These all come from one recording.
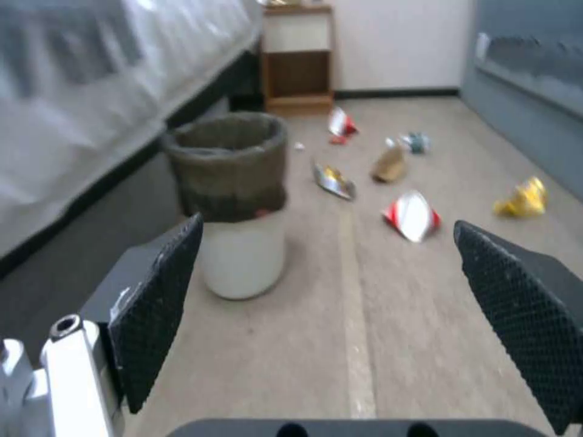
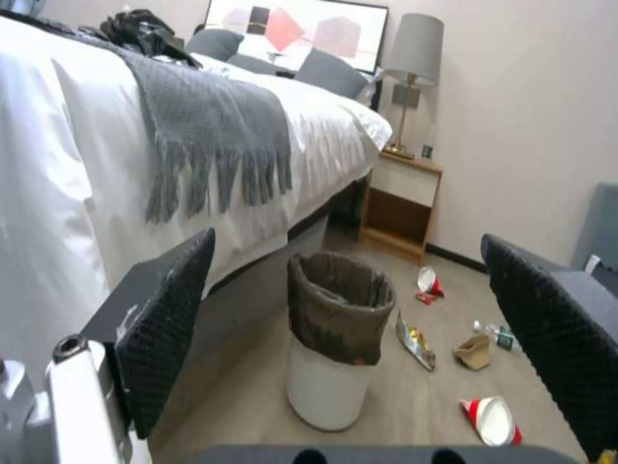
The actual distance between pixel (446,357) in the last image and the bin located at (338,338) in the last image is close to 25.1 in.
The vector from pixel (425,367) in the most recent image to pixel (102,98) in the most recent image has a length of 39.8 in.
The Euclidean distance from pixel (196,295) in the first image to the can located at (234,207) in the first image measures 8.2 in.
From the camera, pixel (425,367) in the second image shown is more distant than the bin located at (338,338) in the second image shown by 14.7 in.
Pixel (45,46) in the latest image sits 13.4 in from the camera.
